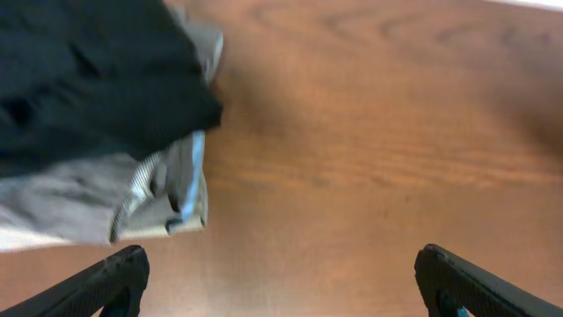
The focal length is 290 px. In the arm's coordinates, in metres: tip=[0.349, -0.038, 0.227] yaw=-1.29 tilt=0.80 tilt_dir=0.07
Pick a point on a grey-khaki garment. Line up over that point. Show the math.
Grey-khaki garment: at (79, 194)
Spot straight below the gripper: (235, 255)
Error right in the image ≈ -0.133 m
Error up in the image ≈ 0.046 m
Image right, in the arm's axes = (cos(yaw), sin(yaw)) = (cos(-1.29), sin(-1.29)) = (0.277, -0.961)
Image up, in the arm's axes = (-sin(yaw), cos(yaw)) = (0.961, 0.277)
Move = error right · image right + error up · image up = -0.133 · (0.277, -0.961) + 0.046 · (0.961, 0.277) = (0.007, 0.141) m
Target = tip + move = (0.349, -0.038) + (0.007, 0.141) = (0.356, 0.103) m
Distance to move = √(0.007² + 0.141²) = 0.141 m
Already lined up (within 0.02 m)? 0.141 ≥ 0.02, so no
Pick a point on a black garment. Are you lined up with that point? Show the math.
Black garment: at (97, 71)
Spot straight below the gripper: (235, 255)
Error right in the image ≈ -0.112 m
Error up in the image ≈ 0.121 m
Image right, in the arm's axes = (cos(yaw), sin(yaw)) = (cos(-1.29), sin(-1.29)) = (0.277, -0.961)
Image up, in the arm's axes = (-sin(yaw), cos(yaw)) = (0.961, 0.277)
Move = error right · image right + error up · image up = -0.112 · (0.277, -0.961) + 0.121 · (0.961, 0.277) = (0.085, 0.141) m
Target = tip + move = (0.349, -0.038) + (0.085, 0.141) = (0.434, 0.103) m
Distance to move = √(0.085² + 0.141²) = 0.165 m
Lined up (within 0.02 m)? 0.165 ≥ 0.02, so no
